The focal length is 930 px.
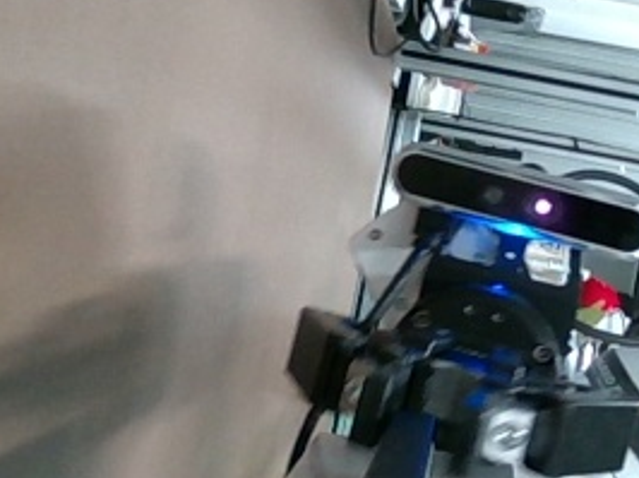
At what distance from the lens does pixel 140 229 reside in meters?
0.450

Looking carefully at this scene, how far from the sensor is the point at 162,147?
45.7 centimetres

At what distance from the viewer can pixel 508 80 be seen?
1334 millimetres

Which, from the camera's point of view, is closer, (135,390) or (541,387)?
(541,387)

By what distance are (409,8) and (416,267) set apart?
1.041m

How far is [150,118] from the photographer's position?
1.428ft

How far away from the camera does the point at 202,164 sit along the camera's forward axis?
0.531 m

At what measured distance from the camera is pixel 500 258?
1.224 ft

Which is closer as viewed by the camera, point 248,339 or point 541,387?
point 541,387

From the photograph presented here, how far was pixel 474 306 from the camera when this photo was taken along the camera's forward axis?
34.6 cm

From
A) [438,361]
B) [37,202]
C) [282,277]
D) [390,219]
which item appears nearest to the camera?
[438,361]

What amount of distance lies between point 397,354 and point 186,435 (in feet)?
1.113

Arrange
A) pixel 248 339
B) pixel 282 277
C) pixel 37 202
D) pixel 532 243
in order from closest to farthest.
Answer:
1. pixel 37 202
2. pixel 532 243
3. pixel 248 339
4. pixel 282 277

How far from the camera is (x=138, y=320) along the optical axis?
1.560 ft

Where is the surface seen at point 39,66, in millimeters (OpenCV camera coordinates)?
(-93, -58, 322)

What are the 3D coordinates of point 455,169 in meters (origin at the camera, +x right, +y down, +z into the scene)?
(0.055, -0.028, 0.373)

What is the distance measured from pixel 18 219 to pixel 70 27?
7.1cm

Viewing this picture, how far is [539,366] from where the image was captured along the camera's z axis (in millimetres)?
335

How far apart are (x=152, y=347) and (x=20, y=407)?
149 millimetres

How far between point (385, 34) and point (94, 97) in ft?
2.941

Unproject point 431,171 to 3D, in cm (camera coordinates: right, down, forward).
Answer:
(4.5, -2.7, 37.3)

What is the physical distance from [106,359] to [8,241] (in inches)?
4.97
